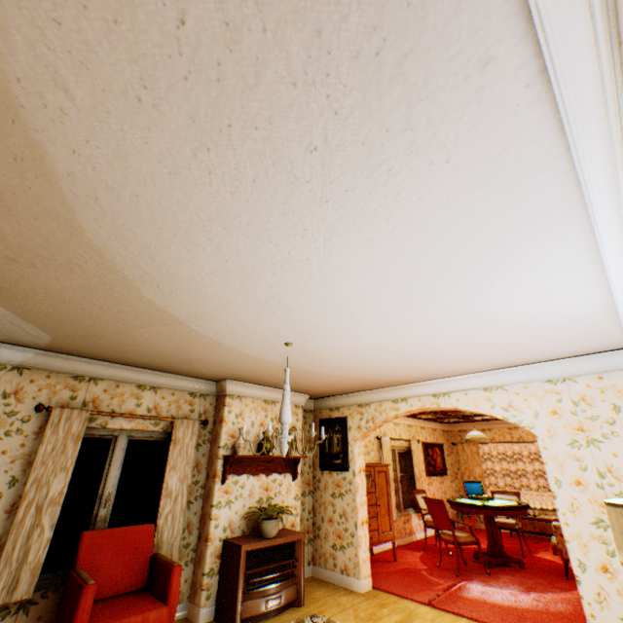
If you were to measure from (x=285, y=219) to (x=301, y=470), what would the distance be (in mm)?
5954

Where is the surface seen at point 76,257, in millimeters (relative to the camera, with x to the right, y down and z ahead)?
(-1605, -369, 2127)

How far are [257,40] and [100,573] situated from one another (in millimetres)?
5162

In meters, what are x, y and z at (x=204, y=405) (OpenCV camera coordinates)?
(-1.83, 1.61, 5.35)

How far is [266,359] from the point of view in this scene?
14.1 feet

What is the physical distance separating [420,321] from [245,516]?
3963 millimetres

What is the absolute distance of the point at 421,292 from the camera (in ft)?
8.29

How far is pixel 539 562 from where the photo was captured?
666 centimetres

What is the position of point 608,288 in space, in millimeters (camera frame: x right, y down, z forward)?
(2331, -179, 2441)

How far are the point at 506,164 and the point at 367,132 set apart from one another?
680mm

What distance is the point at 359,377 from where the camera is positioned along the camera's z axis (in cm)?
516

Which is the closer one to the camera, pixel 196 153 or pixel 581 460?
pixel 196 153

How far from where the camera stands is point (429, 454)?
1013cm

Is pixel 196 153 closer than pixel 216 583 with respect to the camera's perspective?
Yes

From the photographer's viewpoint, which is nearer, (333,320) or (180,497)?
(333,320)

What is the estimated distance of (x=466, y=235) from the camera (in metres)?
1.88

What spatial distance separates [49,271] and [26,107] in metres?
1.44

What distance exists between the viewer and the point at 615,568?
10.9 ft

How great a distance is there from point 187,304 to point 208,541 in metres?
3.79

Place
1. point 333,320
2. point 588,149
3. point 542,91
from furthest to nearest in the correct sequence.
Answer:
point 333,320
point 588,149
point 542,91

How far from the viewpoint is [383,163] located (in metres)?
1.43

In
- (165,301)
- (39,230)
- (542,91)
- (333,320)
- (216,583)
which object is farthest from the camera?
(216,583)

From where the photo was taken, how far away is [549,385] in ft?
13.7
